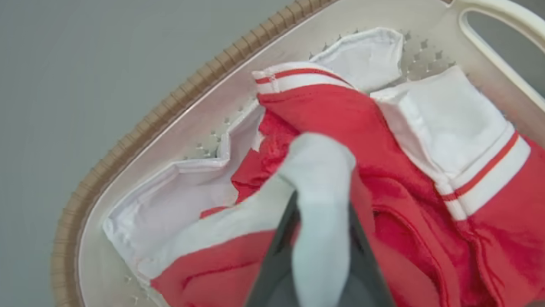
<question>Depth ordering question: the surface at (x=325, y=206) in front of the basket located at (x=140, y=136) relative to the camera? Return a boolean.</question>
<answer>True</answer>
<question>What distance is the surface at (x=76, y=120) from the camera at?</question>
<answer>About 38 centimetres.</answer>
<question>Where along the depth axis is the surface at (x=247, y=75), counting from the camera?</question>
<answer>About 24 centimetres.</answer>
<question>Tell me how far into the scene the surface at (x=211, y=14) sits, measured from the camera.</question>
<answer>About 40 centimetres.</answer>
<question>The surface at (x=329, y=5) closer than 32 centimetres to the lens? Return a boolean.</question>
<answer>True</answer>
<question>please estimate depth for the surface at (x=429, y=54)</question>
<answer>About 26 centimetres.</answer>
